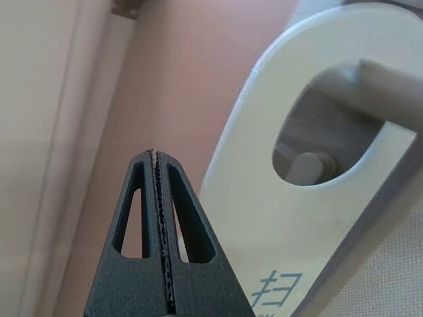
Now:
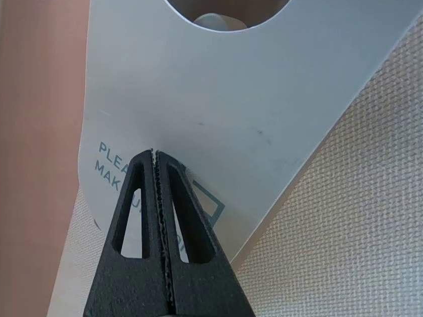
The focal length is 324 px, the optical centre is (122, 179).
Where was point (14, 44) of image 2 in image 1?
[132, 105]
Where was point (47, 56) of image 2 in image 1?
[162, 121]
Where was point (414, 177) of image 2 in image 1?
out of view
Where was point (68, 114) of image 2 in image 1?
hidden
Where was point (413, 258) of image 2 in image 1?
out of view
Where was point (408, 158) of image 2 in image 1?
out of view
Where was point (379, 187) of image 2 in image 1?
out of view
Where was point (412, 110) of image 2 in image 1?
out of view
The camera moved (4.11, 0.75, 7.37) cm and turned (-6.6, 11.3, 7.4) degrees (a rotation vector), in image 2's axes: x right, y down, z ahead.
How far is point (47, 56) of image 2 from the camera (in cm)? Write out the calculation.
Match in image 1: (162, 121)
Lens distortion: small
Corrected for the turn = (162, 121) rotated by (6.6, -11.3, -7.4) degrees = (88, 81)
Disparity in x = 88 − 47 = 41 px
Pixels from centre = 88 − 122 = -34 px
Depth = (focal length × move right − pixels from centre × move ahead) / disparity = (324 × 4.11 − (-34) × 7.37) / 41 = (1331.64 − (-250.58)) / 41 = 1582.22 / 41 = 38.6 cm
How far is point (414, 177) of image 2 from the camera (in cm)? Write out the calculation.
Match in image 1: out of view, so can't triangulate
Estimated depth ≈ 9.3 cm
